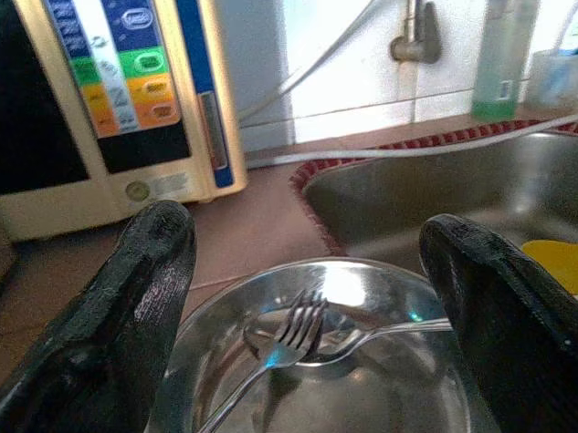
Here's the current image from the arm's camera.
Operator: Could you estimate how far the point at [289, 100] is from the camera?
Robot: ~50.5cm
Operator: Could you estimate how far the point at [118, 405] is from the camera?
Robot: ~6.2cm
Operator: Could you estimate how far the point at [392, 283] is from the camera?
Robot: ~21.8cm
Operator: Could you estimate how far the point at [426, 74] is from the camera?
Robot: ~54.6cm
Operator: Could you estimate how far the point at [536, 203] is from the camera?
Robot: ~54.8cm
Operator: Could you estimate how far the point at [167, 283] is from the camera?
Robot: ~7.8cm
